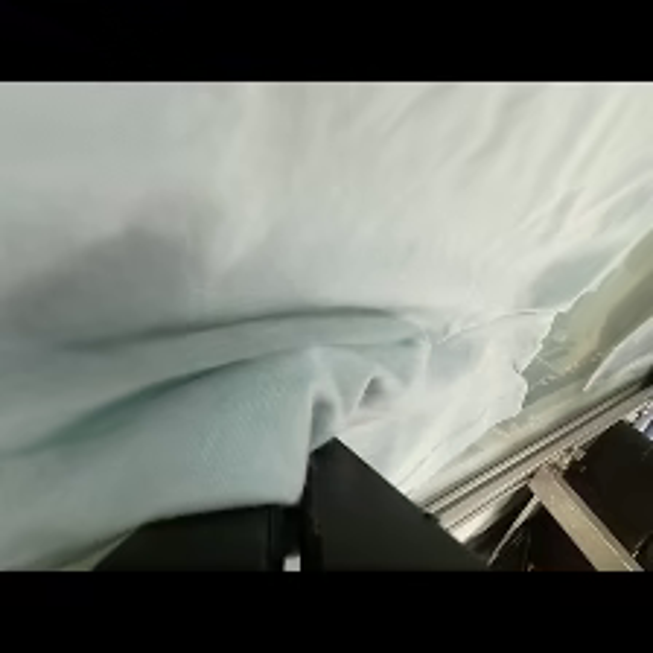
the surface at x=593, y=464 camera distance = 593 millimetres
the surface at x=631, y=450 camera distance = 589 millimetres
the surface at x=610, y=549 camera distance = 519 millimetres
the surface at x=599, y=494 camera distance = 572 millimetres
